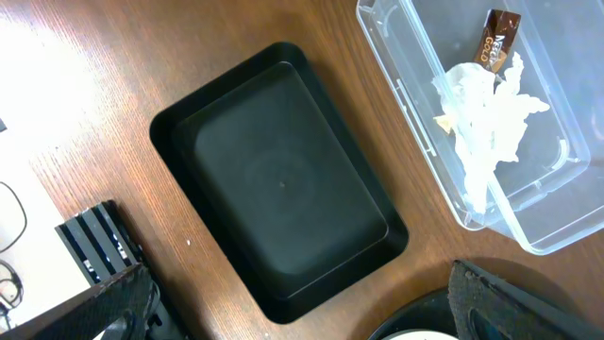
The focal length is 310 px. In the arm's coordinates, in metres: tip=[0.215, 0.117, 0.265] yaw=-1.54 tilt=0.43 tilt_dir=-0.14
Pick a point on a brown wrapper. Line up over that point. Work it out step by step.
Brown wrapper: at (502, 23)
Going straight down, the gripper lands at: (284, 191)
Offset right in the image ≈ 0.253 m
Offset up in the image ≈ 0.199 m
Image right, in the arm's axes = (cos(yaw), sin(yaw)) = (cos(-1.54), sin(-1.54)) = (0.031, -1.000)
Image up, in the arm's axes = (-sin(yaw), cos(yaw)) = (1.000, 0.031)
Move = offset right * image right + offset up * image up = 0.253 * (0.031, -1.000) + 0.199 * (1.000, 0.031) = (0.207, -0.247) m
New position = tip + move = (0.215, 0.117) + (0.207, -0.247) = (0.422, -0.130) m
Length of the move = sqrt(0.207^2 + (-0.247)^2) = 0.322 m
Already lined up (within 0.02 m)? 0.322 >= 0.02, so no
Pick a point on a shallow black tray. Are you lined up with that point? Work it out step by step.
Shallow black tray: at (257, 147)
Going straight down, the gripper lands at: (284, 191)
Offset right in the image ≈ -0.032 m
Offset up in the image ≈ 0.051 m
Image right, in the arm's axes = (cos(yaw), sin(yaw)) = (cos(-1.54), sin(-1.54)) = (0.031, -1.000)
Image up, in the arm's axes = (-sin(yaw), cos(yaw)) = (1.000, 0.031)
Move = offset right * image right + offset up * image up = -0.032 * (0.031, -1.000) + 0.051 * (1.000, 0.031) = (0.050, 0.034) m
New position = tip + move = (0.215, 0.117) + (0.050, 0.034) = (0.265, 0.151) m
Length of the move = sqrt(0.050^2 + 0.034^2) = 0.060 m
Lined up (within 0.02 m)? 0.060 >= 0.02, so no
